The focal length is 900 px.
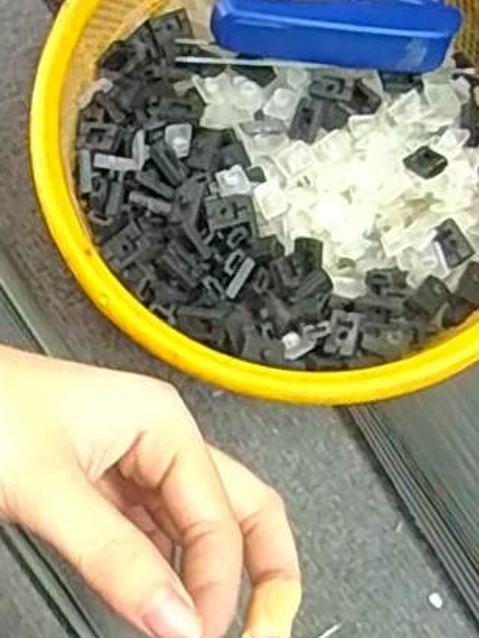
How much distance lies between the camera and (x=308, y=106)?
417mm

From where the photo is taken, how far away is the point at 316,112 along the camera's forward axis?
41.7 centimetres

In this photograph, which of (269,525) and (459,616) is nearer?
(269,525)

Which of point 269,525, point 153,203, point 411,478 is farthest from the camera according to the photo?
point 411,478

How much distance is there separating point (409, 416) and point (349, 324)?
76 mm

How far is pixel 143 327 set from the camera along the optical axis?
1.167 ft

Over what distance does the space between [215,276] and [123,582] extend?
7.06 inches

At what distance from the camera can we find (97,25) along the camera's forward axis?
1.315 ft

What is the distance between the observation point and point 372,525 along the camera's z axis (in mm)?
443

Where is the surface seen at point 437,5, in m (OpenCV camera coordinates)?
(0.092, -0.146, 0.419)

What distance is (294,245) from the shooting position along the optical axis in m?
0.406

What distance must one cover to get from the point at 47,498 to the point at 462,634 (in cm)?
27.1

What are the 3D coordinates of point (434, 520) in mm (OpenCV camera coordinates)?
(90, 93, 433)

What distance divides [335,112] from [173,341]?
141 mm

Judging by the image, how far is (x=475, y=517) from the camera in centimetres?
42.9

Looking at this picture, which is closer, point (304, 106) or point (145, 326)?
point (145, 326)

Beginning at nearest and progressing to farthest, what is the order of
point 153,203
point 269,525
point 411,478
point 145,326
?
point 269,525, point 145,326, point 153,203, point 411,478

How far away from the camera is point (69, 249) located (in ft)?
1.176

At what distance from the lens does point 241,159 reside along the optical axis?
0.409 meters

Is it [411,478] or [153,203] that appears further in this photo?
[411,478]

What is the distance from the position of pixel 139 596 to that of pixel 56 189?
0.188m

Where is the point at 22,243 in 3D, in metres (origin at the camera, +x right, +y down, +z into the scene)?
(-0.112, -0.039, 0.458)

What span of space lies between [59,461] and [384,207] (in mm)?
228
